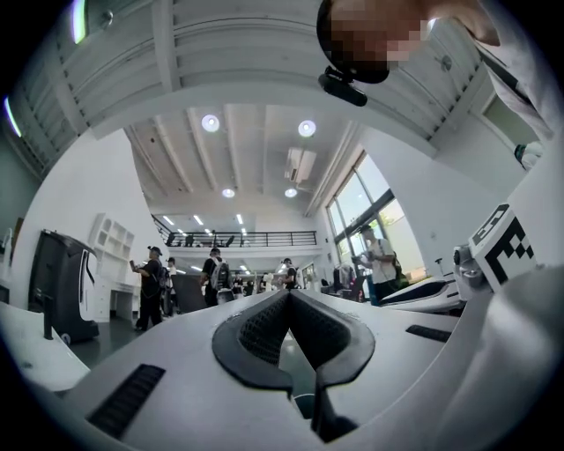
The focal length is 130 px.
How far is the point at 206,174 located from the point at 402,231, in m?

7.91

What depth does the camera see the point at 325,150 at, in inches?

187

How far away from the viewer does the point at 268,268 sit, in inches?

279

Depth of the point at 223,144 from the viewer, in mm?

4700

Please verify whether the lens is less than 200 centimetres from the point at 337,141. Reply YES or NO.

NO.

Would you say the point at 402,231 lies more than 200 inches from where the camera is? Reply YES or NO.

NO.

